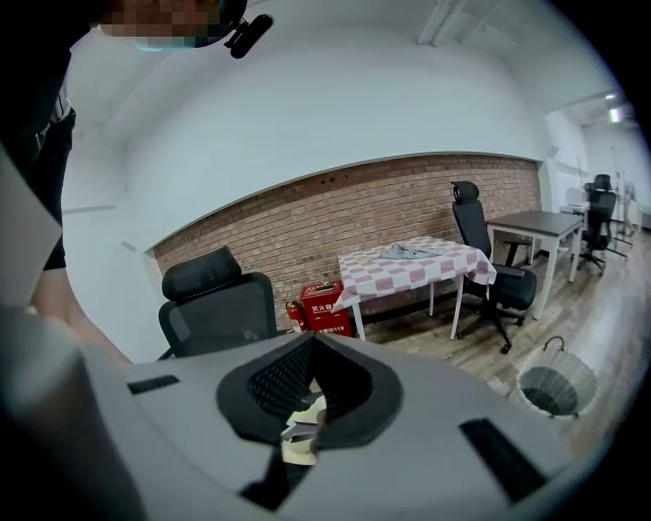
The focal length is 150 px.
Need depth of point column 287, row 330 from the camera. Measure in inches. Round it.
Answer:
61 in
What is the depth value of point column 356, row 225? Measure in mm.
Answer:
1212 mm
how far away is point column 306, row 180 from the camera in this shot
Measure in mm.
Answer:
1145 mm
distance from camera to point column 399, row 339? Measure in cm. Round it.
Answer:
112 cm
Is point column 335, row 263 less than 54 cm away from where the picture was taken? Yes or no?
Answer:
no
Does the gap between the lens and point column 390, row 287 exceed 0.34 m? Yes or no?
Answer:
yes
